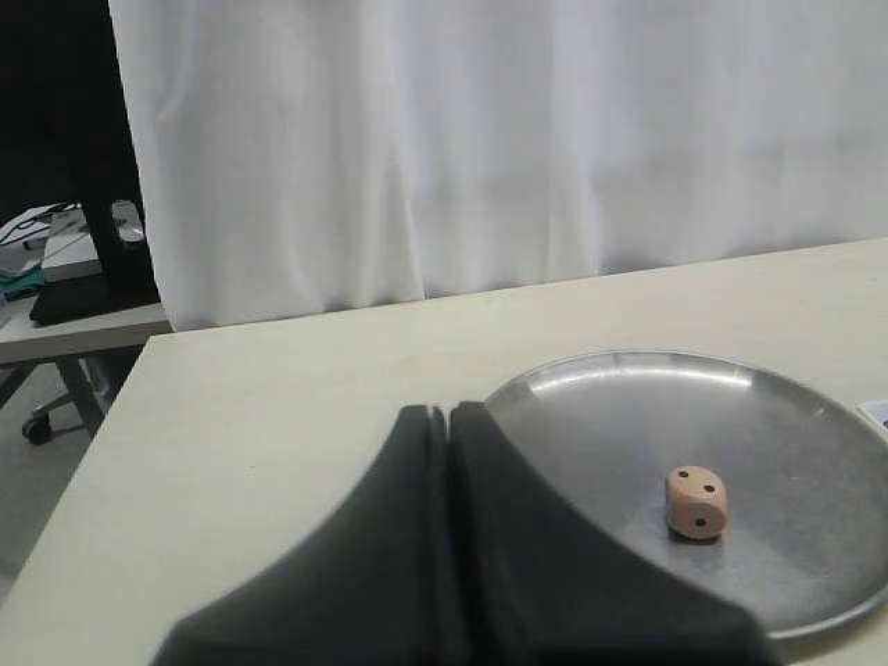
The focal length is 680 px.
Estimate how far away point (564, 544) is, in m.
0.07
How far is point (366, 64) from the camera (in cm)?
58.2
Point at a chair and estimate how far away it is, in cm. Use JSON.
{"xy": [39, 429], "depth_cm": 166.5}
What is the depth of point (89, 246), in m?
0.96
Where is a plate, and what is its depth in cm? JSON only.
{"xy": [790, 416], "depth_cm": 46.7}
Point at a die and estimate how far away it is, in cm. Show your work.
Location: (694, 501)
Edge pixels: (697, 466), (697, 540)
Size in the image = 540 - 466 = 74 px
Actual size ~ 3.9 cm
Depth = focal length * actual size / size in the image = 680 * 3.9 / 74 = 35.8 cm
